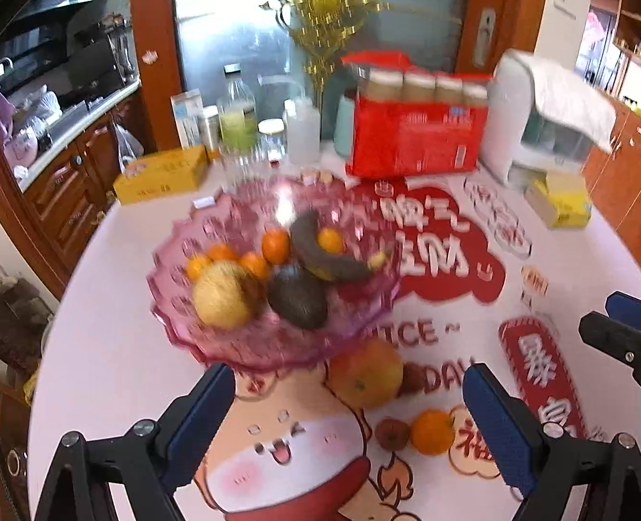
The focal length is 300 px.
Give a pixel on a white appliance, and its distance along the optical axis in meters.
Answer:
(541, 126), 0.414 meters

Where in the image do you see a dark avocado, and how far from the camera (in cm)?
(296, 298), 28.9 cm

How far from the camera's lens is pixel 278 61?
0.53m

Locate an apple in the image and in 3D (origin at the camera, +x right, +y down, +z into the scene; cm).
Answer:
[366,380], at (3.8, 10.1, 23.4)

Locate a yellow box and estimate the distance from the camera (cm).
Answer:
(163, 174), 48.0 cm

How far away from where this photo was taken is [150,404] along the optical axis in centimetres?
25.8

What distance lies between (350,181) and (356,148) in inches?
2.46

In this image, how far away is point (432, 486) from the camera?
8.01 inches

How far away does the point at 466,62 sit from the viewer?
19.98 inches

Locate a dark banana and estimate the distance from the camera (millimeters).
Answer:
(320, 257), 322 millimeters

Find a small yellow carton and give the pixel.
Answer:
(560, 201)

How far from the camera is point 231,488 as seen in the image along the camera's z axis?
0.679 ft

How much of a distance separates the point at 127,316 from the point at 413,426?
36.6 centimetres

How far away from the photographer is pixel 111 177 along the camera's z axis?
136.4cm

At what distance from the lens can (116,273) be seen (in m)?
0.38

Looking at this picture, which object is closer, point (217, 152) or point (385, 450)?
point (385, 450)

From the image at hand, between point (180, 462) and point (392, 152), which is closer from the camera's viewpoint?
point (180, 462)

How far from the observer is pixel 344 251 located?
14.34 inches

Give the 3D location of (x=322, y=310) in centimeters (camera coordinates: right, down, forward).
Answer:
(0.2, 4.8, 28.8)

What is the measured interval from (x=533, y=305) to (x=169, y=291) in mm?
468

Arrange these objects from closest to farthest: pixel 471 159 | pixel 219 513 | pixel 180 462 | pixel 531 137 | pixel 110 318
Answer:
pixel 180 462 < pixel 219 513 < pixel 110 318 < pixel 531 137 < pixel 471 159

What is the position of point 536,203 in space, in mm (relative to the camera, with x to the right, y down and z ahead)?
(436, -127, 485)

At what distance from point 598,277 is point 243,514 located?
0.66 metres
